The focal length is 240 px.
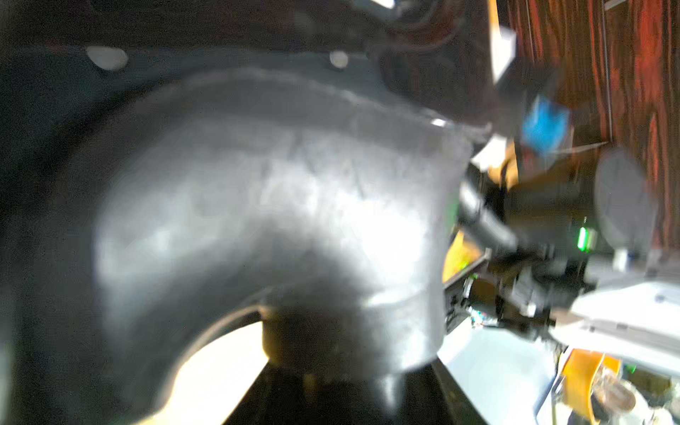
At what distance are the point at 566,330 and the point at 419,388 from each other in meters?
0.35

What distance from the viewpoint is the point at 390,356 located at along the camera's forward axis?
0.218ft

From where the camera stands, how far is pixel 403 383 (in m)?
0.07

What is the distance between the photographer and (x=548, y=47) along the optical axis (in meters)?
0.55

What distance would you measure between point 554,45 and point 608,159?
59.2cm

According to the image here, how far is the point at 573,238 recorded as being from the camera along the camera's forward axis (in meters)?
0.16

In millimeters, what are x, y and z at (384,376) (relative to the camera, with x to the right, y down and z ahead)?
(12, 42, 66)

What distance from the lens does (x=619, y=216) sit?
0.15m

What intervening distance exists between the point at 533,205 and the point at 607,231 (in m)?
0.04

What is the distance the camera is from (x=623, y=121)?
0.46 m

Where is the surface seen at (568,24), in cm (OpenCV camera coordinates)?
(48.4, -37.7, 50.7)

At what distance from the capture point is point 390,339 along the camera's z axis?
0.07 m

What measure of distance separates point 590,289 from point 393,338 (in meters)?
0.24

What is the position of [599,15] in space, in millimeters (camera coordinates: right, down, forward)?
(501, -361, 461)

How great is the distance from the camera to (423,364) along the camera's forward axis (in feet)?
0.22

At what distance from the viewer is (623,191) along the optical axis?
5.72 inches

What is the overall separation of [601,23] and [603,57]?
5.8 centimetres
